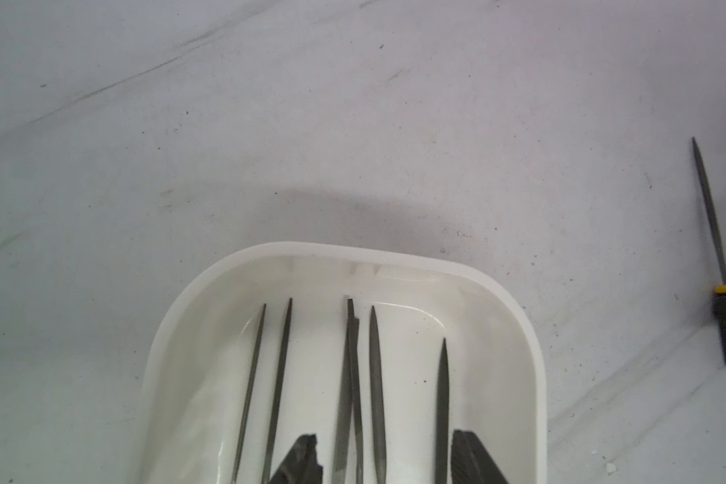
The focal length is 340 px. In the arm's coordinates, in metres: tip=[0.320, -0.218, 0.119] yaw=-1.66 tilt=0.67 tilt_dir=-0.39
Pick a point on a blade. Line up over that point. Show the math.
Blade: at (699, 162)
Spot straight below the gripper: (334, 379)
Offset right in the image ≈ 0.299 m
Offset up in the image ≈ 0.151 m
Image right, in the arm's axes = (cos(yaw), sin(yaw)) = (cos(-1.66), sin(-1.66)) = (-0.089, -0.996)
Image up, in the arm's axes = (-sin(yaw), cos(yaw)) = (0.996, -0.089)
Move = offset right · image right + offset up · image up = 0.299 · (-0.089, -0.996) + 0.151 · (0.996, -0.089) = (0.124, -0.311) m
Target = tip + move = (0.320, -0.218) + (0.124, -0.311) = (0.444, -0.529) m
Distance to move = √(0.124² + (-0.311)²) = 0.335 m
Lined up already (within 0.02 m)? 0.335 ≥ 0.02, so no
